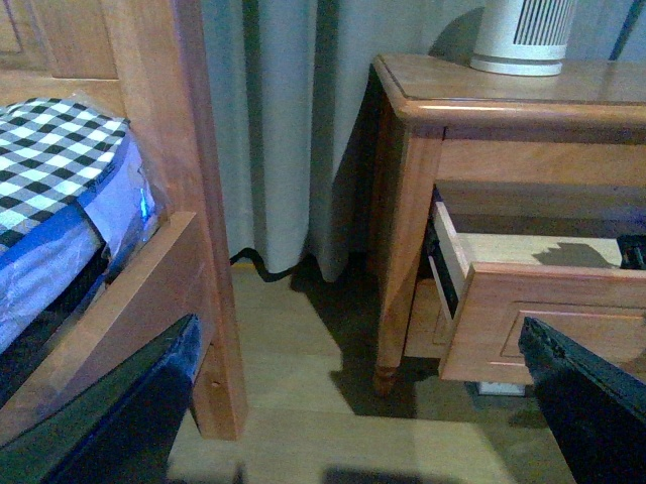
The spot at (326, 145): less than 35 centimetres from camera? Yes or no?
no
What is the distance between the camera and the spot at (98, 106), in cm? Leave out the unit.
35.8
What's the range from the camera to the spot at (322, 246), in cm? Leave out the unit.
90.1
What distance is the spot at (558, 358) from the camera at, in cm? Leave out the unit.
8.6
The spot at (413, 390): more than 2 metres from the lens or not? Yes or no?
no
